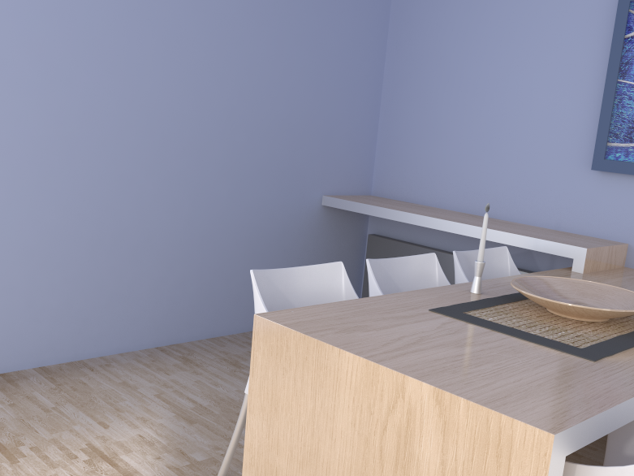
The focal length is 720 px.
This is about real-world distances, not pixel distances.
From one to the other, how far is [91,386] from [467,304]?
6.07ft

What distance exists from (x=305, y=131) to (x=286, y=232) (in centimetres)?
63

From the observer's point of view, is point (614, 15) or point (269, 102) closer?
point (614, 15)

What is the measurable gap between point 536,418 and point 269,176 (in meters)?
2.99

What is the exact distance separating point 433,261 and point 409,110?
182 cm

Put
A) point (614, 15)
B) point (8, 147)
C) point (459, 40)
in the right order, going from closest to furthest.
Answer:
point (8, 147) < point (614, 15) < point (459, 40)

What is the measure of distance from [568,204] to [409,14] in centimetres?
166

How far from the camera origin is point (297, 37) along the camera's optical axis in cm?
428

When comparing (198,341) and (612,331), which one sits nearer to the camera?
(612,331)

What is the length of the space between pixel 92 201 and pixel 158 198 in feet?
1.21

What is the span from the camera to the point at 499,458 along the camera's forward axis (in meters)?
1.55

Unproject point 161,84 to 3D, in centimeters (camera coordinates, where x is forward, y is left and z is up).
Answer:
(374, 79, 78)

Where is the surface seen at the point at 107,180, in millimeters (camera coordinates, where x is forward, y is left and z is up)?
(3626, 1035, 282)

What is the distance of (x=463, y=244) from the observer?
4416 mm

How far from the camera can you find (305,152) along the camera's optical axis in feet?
14.7

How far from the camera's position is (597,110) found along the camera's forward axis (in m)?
3.76

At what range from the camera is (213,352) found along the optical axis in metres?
3.99

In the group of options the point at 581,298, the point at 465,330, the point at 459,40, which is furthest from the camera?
the point at 459,40

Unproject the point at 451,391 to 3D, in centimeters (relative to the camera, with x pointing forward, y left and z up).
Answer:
(166, -31, -36)

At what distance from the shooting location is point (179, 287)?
4.02 meters

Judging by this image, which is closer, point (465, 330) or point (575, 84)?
point (465, 330)

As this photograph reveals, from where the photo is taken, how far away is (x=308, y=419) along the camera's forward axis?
2008 millimetres

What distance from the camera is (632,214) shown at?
364 centimetres
